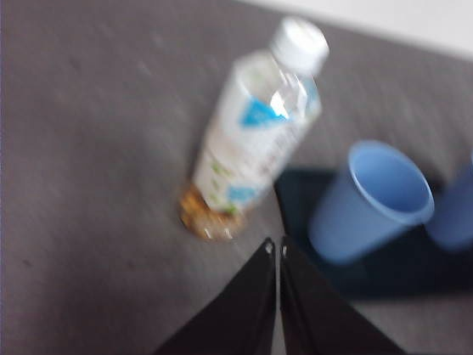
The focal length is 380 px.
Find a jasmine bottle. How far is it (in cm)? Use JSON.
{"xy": [259, 126], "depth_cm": 25.0}
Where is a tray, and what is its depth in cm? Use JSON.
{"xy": [408, 262], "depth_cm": 42.3}
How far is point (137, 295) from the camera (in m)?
0.302
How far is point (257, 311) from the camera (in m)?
0.083
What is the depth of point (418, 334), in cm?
37.4
